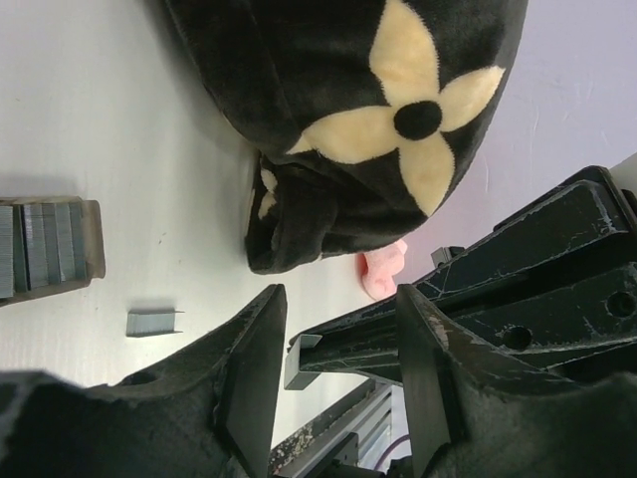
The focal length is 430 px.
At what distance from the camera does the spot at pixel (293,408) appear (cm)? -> around 41.8 cm
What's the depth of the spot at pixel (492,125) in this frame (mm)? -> around 716 mm
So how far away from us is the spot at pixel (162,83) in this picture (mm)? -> around 262 mm
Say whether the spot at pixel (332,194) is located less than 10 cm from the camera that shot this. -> no
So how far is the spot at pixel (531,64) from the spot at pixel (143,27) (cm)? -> around 66.4 cm
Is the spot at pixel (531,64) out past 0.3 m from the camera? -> yes
